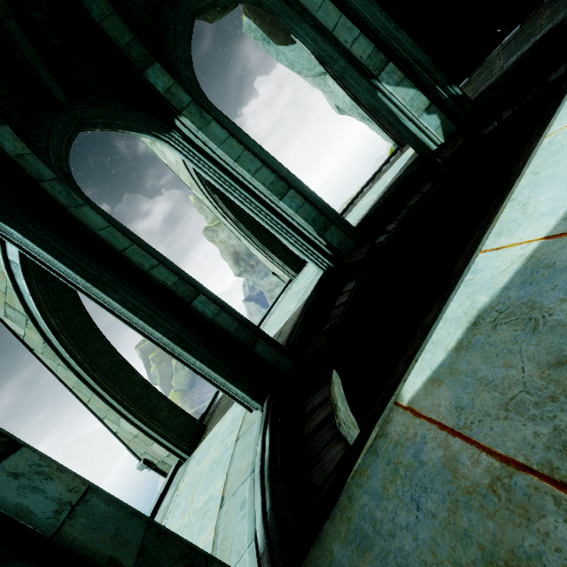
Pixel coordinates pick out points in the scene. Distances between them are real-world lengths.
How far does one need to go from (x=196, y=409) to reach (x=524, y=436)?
58.3 meters

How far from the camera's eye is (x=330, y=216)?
6.57 meters

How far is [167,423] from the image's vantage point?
19.8 ft

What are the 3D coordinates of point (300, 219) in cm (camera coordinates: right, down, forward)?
(38, -142, 625)

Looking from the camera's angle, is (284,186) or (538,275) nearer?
(538,275)

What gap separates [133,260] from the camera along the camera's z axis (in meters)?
4.16

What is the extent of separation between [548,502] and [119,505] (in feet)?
6.81

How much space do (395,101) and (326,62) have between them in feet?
5.55

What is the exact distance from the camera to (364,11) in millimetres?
5445

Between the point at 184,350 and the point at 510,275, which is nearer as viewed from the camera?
the point at 510,275

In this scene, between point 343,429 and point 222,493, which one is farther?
point 222,493

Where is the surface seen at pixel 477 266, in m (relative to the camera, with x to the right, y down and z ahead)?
(1.76, -0.16, 2.56)

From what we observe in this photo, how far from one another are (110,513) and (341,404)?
107 inches

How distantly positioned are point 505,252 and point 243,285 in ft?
236

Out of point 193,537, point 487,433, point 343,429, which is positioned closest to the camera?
point 487,433

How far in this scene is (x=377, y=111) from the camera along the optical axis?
6246 mm

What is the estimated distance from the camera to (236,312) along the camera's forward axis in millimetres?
5223

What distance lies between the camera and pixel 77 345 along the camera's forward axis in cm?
526

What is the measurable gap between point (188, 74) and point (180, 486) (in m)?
8.25

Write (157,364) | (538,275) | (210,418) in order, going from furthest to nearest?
(157,364) > (210,418) > (538,275)

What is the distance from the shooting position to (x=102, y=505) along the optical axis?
1.48m

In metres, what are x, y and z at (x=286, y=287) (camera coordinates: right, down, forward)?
(0.11, 0.14, 10.20)

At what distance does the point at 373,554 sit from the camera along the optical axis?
1664 millimetres
